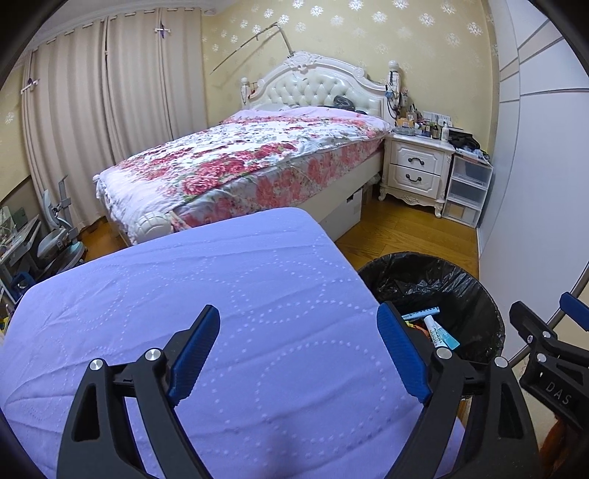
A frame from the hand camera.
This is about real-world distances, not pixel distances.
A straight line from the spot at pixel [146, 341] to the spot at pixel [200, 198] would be 0.42 m long.
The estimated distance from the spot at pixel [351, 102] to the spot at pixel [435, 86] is 0.80 m.
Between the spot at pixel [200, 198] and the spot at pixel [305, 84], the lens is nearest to the spot at pixel [200, 198].
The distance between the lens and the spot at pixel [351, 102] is 1.69 m.
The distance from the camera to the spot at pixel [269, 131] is 1.21 m.
